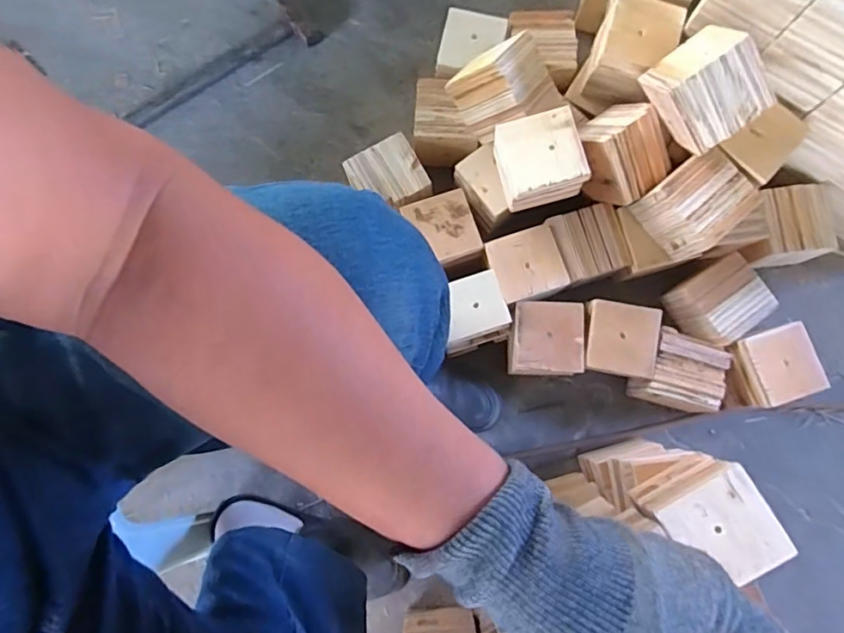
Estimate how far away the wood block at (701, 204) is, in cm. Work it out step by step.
Edge pixels: (654, 241), (740, 170)
Actual size ≈ 13.9 cm
Size in pixels = √((740 − 654)² + (241 − 170)²) = 112 px
Focal length ≈ 530 px
Depth = focal length × actual size ÷ size in pixels = 530 × 13.9 ÷ 112 = 65.8 cm
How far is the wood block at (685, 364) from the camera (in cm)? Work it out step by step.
Edge pixels: (629, 379), (719, 409)
Actual size ≈ 13.3 cm
Size in pixels = √((719 − 629)² + (409 − 379)²) = 95 px
Depth = focal length × actual size ÷ size in pixels = 530 × 13.3 ÷ 95 = 74.2 cm
